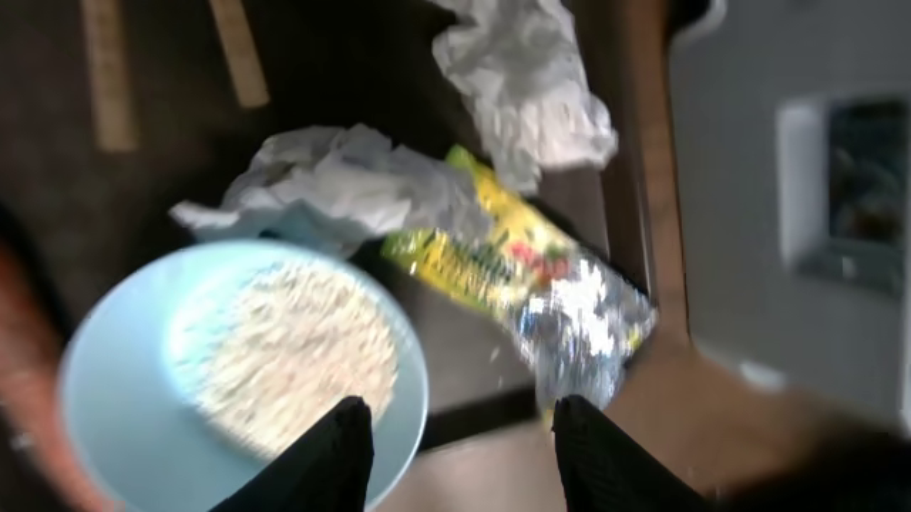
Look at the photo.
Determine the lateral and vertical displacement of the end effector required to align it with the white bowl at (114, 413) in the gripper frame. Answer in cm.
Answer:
Left by 12.3 cm, down by 5.0 cm.
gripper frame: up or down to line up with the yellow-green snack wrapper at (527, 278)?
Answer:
Down.
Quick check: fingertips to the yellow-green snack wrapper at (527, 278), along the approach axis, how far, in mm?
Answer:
Approx. 107 mm.
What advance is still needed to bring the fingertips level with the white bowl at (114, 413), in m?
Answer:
Approx. 0.052 m.
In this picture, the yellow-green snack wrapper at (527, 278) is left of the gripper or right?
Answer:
Right.
